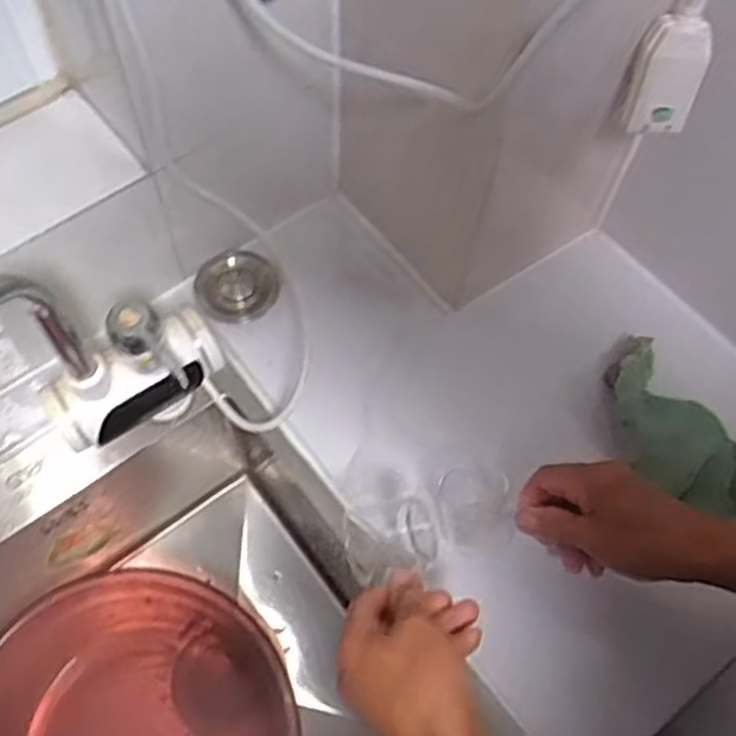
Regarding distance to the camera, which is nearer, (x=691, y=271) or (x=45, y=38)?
(x=45, y=38)

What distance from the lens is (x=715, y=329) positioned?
2.474 feet

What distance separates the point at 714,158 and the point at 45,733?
79.7cm

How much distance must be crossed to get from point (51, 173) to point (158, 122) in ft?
0.476

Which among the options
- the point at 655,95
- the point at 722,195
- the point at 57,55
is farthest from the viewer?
the point at 722,195

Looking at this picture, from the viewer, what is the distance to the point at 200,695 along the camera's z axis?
77.4 centimetres

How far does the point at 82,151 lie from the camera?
2.169ft

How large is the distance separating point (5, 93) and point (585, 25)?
447mm

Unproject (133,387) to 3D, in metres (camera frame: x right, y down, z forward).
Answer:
(-0.189, 0.015, 0.614)

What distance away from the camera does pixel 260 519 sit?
84.1 centimetres

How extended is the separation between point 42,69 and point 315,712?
63.7 cm

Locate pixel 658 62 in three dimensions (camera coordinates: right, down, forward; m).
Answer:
(0.197, -0.209, 0.544)

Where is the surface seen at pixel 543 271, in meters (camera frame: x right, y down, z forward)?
(0.170, -0.096, 0.781)

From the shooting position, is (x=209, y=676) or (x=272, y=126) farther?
(x=209, y=676)

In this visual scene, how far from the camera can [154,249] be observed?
70.9 centimetres

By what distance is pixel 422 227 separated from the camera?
77.0 centimetres

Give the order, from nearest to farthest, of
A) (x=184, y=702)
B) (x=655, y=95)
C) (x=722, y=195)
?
(x=655, y=95)
(x=722, y=195)
(x=184, y=702)

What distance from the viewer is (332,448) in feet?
2.251

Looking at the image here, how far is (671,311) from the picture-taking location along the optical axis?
30.03 inches

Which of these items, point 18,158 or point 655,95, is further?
point 18,158

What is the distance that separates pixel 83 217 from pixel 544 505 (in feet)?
1.366

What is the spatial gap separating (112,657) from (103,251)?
0.413m

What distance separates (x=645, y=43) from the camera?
1.888 ft
